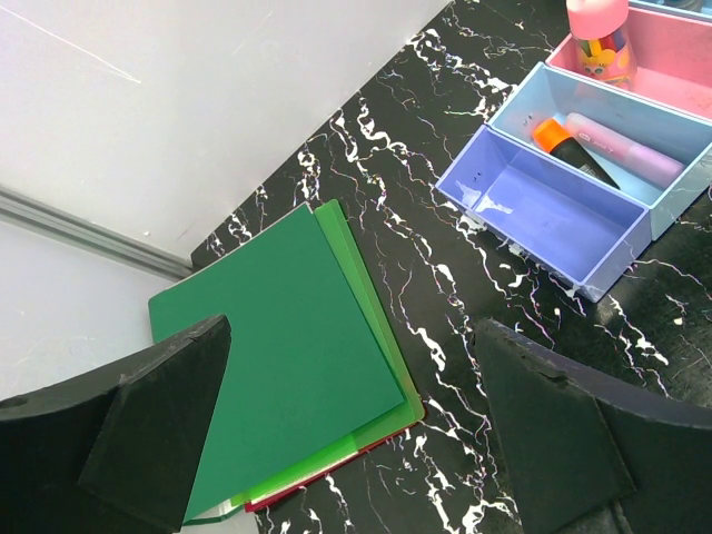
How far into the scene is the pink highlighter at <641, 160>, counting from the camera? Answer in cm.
37.5 centimeters, roughly.
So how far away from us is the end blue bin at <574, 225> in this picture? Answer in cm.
It's about 40.7 centimeters away.
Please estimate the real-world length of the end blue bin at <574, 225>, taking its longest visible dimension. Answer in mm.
Around 176 millimeters, longest side.
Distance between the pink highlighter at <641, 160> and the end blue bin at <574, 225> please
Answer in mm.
My estimate is 76 millimeters.
